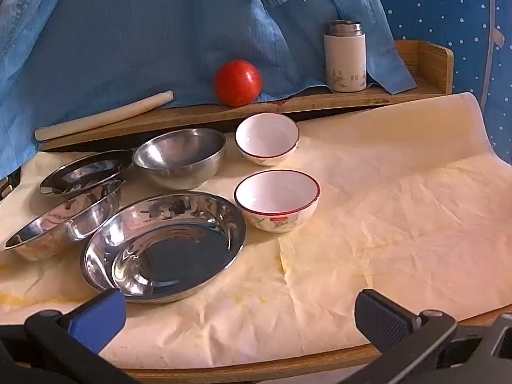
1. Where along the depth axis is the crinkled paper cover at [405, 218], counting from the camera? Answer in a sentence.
I'd estimate 35.4 cm.
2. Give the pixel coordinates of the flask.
[345, 56]
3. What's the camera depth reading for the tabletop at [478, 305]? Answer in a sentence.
Its depth is about 23.9 cm.
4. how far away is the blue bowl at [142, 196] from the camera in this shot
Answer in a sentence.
I can't answer that: there isn't a blue bowl in the photo.
